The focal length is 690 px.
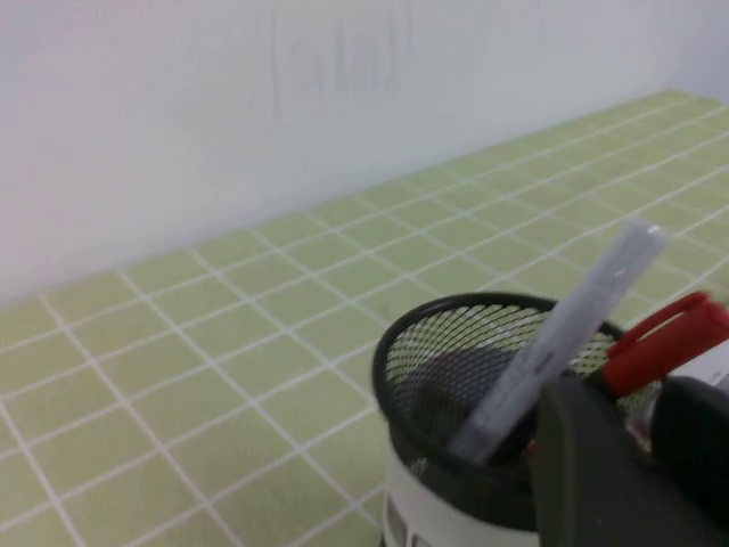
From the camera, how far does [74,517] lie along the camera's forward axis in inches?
11.34

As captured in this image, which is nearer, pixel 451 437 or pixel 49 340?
pixel 451 437

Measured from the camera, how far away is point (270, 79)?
0.46 metres

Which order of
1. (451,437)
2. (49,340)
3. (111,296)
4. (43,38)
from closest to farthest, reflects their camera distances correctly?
(451,437) → (43,38) → (49,340) → (111,296)

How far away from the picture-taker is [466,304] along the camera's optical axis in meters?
0.25

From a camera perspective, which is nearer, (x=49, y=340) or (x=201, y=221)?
(x=49, y=340)

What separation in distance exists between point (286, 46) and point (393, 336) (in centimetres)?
28.8

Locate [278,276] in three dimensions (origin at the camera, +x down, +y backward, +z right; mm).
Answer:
(-4, -449, -51)

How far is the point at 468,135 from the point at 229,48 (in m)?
0.26

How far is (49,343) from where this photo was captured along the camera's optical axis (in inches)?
15.31

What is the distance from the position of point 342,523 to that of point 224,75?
28.5 centimetres

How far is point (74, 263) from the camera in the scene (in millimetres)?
439

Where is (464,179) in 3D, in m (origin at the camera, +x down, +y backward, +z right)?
(-0.087, -0.577, 0.090)

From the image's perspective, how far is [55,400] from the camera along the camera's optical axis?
1.146 feet

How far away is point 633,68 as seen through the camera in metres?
0.73

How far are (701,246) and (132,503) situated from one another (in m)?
0.40

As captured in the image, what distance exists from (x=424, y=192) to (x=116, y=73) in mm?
254

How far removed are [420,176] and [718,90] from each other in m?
0.51

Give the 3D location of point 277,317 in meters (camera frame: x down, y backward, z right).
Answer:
(0.020, -0.410, -0.047)

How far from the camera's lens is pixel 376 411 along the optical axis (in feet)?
1.12

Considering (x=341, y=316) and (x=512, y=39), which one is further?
(x=512, y=39)

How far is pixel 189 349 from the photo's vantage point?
38.5 cm

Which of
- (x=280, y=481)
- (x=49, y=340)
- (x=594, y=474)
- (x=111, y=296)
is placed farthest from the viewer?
(x=111, y=296)
